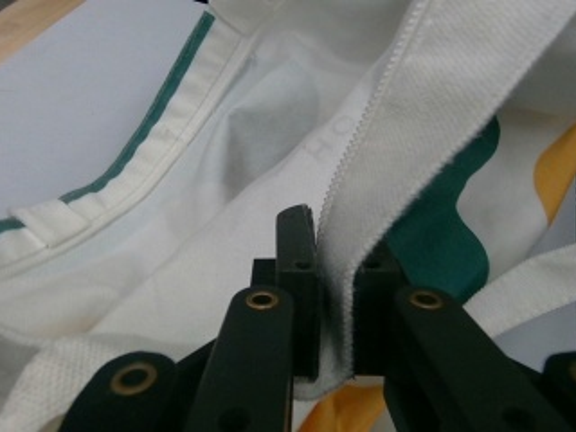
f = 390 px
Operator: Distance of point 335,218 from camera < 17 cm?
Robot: yes
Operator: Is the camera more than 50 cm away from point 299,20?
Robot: no
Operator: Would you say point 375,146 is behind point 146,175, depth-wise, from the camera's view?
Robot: no
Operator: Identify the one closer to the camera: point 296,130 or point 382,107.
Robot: point 382,107
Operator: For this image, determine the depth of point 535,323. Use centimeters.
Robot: 24.0 cm
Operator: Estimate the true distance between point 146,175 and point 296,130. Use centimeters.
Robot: 10.1 cm
